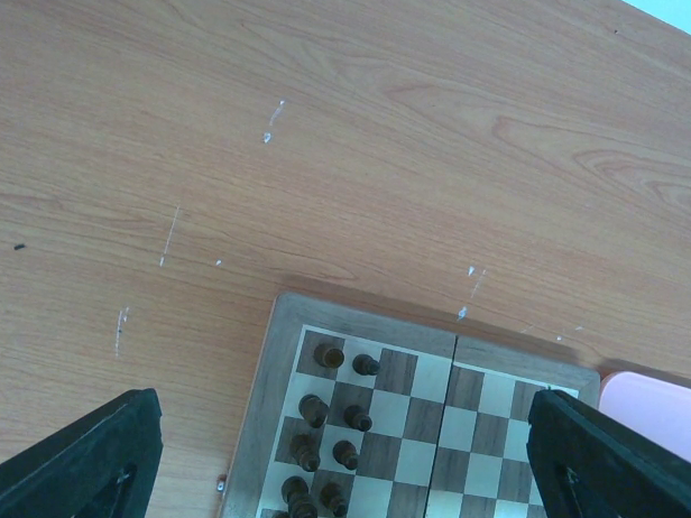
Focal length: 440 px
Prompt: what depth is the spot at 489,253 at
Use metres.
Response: 0.391 metres

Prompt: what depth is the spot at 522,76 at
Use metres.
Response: 0.425 metres

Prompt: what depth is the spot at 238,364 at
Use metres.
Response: 0.323 metres

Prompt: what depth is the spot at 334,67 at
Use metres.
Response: 0.374 metres

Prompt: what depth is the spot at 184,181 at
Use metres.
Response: 0.330 metres

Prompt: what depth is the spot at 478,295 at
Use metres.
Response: 0.382 metres

